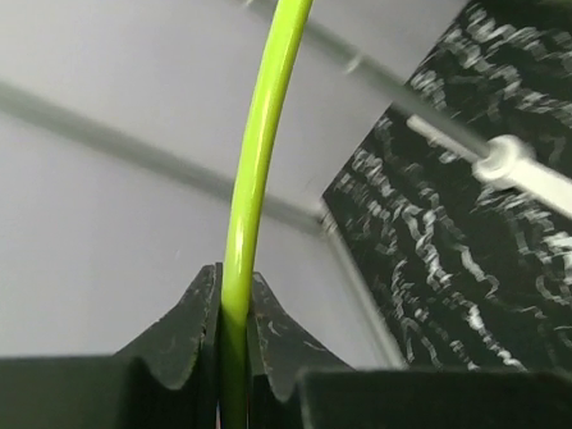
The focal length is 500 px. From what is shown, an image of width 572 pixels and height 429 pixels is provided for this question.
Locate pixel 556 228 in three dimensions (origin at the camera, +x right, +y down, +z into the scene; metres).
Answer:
(0.282, 0.015, 0.544)

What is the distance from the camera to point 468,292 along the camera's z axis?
60.5 cm

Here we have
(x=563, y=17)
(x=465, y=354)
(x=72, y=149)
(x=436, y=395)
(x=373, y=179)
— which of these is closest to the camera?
(x=436, y=395)

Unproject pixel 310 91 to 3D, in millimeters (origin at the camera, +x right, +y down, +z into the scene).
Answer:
(38, -199, 812)

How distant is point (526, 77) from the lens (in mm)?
643

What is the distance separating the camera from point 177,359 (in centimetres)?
7.9

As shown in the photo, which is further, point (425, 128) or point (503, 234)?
point (425, 128)

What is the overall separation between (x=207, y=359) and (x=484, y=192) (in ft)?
1.98

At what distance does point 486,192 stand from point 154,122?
0.49 m

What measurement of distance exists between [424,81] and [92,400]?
32.87 inches

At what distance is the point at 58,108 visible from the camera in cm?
71.7

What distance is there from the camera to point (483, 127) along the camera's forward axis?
0.67 meters

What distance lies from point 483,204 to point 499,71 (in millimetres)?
190

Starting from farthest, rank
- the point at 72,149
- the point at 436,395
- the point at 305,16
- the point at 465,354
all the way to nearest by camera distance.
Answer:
the point at 72,149 > the point at 465,354 > the point at 305,16 > the point at 436,395

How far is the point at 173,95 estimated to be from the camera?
2.482ft

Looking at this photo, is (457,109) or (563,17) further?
(457,109)

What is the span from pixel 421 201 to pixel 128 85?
460 mm

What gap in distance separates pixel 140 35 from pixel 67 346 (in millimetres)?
446

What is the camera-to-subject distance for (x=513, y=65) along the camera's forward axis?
0.67 metres

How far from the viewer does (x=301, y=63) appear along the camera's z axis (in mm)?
779

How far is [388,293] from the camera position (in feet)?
2.34

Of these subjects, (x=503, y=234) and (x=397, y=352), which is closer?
(x=503, y=234)

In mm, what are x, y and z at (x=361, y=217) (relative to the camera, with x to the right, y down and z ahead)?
(121, 4, 822)
